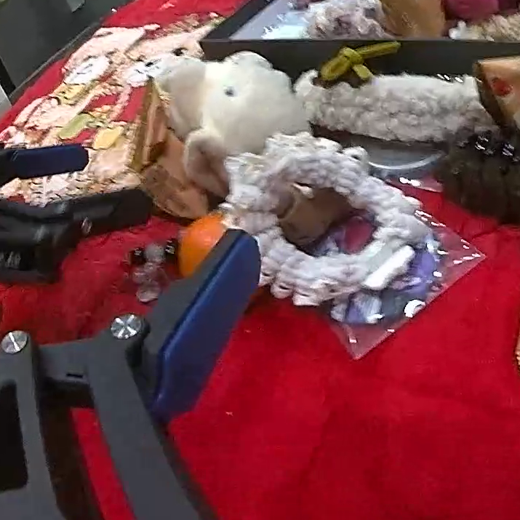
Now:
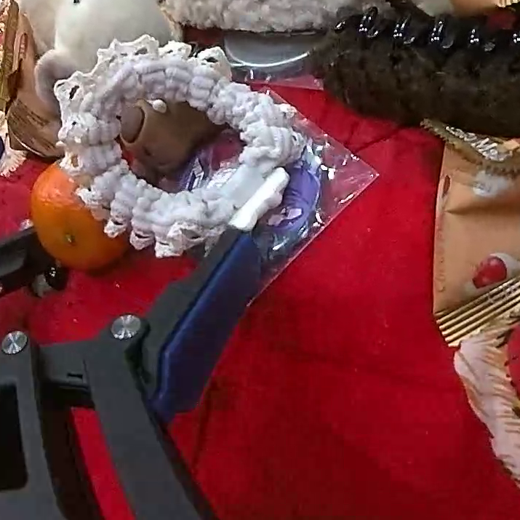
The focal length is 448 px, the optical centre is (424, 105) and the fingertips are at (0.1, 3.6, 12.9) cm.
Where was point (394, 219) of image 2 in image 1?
[495, 291]
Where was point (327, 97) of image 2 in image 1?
[443, 197]
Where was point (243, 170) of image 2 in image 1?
[377, 244]
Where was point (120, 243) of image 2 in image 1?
[263, 291]
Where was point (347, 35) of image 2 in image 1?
[468, 151]
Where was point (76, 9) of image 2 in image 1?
[231, 100]
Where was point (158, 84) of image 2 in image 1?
[313, 172]
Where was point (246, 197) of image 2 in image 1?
[377, 265]
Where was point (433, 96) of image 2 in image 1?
out of view
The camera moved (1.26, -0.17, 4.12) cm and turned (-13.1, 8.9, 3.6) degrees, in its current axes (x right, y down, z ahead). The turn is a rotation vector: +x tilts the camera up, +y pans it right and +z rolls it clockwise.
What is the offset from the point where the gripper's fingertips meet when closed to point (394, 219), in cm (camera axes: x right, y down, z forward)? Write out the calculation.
Match in image 1: (495, 291)
Lens distortion: too large to triangulate
Estimated depth ≈ 12.2 cm
Right of the camera = (x - centre x) · depth / focal length = (394 - 424) · 12.2 / 448 = -0.8 cm
Down from the camera = (y - centre y) · depth / focal length = (219 - 105) · 12.2 / 448 = 3.1 cm
From the fingertips = (right, down, depth) - fingertips = (-0.8, 3.1, 12.2) - (0.1, 3.6, 12.9) = (-0.9, -0.5, -0.7) cm
Would closing now pinch that exact spot? yes
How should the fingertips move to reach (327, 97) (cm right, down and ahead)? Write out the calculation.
Match in image 1: (443, 197)
Lens distortion: small
Corrected for the turn = (443, 197) rotated by (13.1, -8.9, -3.6) degrees = (376, 94)
Parallax in x = 376 - 327 = 49 px
Pixels from centre = 376 - 424 = -48 px
Depth = (focal length · move right - pixels from centre · move ahead) / parallax = (448 · 1.26 - (-48) · 4.12) / 49 = (564.48 - (-197.76)) / 49 = 762.24 / 49 = 15.6 cm
Right of the camera = (x - centre x) · depth / focal length = (327 - 424) · 15.6 / 448 = -3.4 cm
Down from the camera = (y - centre y) · depth / focal length = (97 - 105) · 15.6 / 448 = -0.3 cm
From the fingertips = (right, down, depth) - fingertips = (-3.4, -0.3, 15.6) - (0.1, 3.6, 12.9) = (-3.5, -3.9, 2.7) cm
Would closing now pinch that exact spot? no
